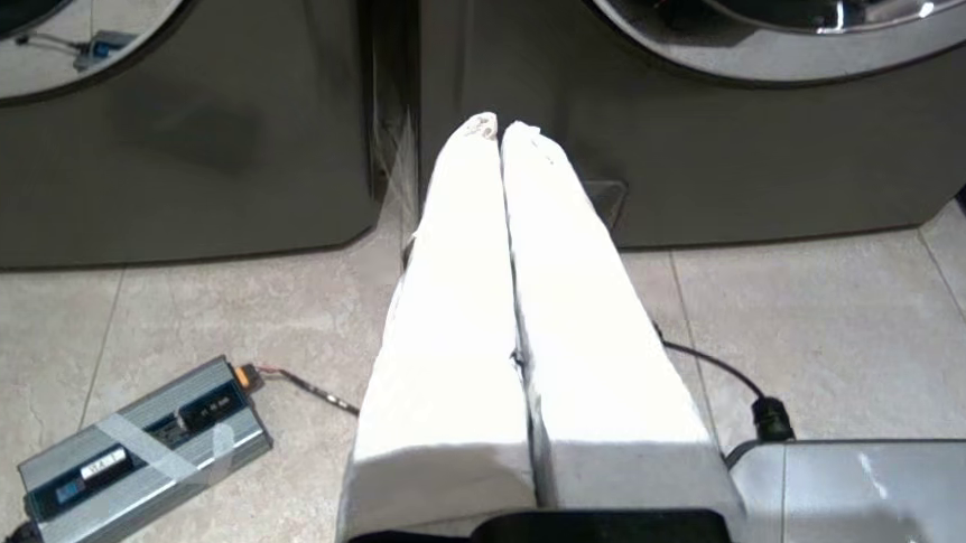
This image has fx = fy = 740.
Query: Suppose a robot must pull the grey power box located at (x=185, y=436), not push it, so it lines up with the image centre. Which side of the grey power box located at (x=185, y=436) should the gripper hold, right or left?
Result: Right
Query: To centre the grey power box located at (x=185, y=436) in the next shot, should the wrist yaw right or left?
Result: Left
